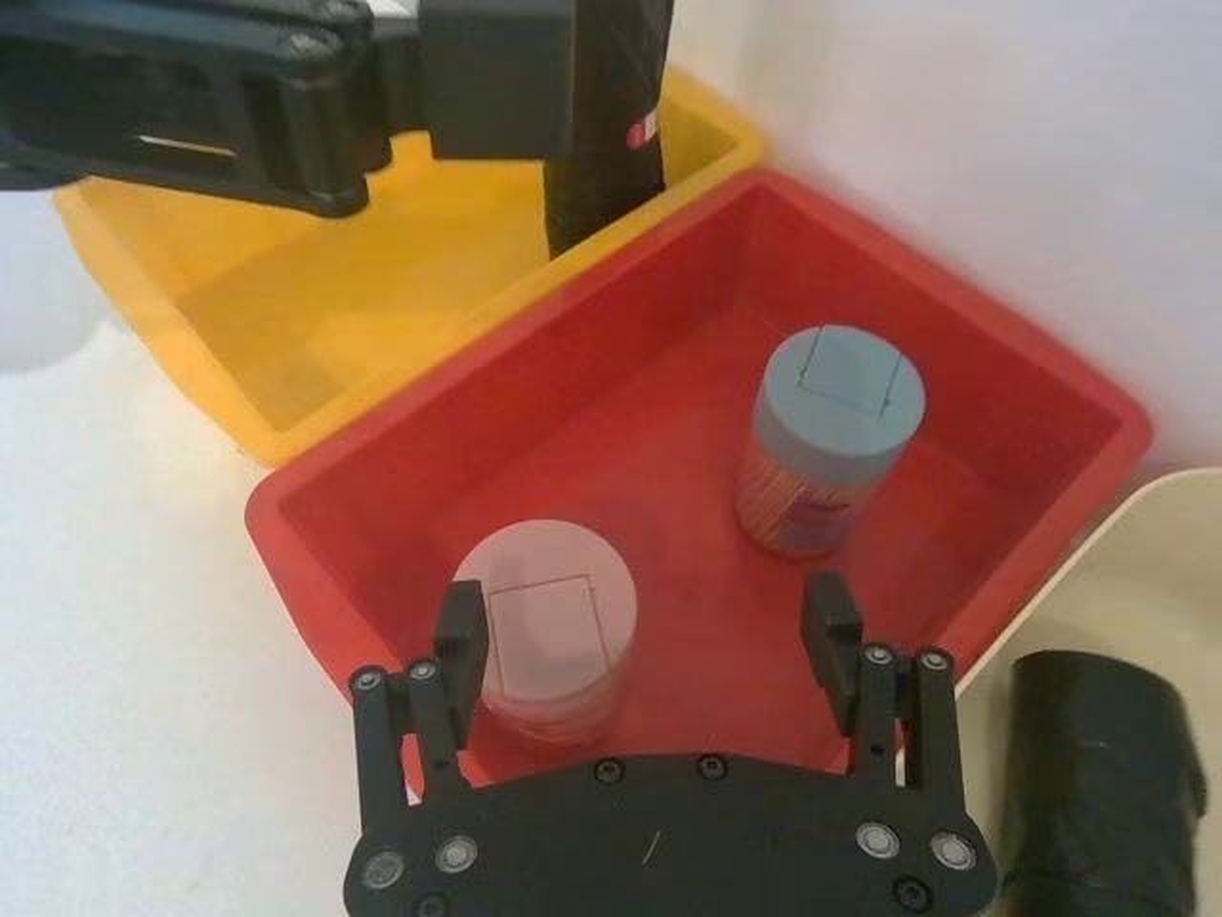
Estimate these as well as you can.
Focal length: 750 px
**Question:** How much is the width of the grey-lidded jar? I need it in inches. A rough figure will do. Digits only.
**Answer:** 2

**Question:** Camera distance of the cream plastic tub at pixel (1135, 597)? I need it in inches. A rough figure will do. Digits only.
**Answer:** 11

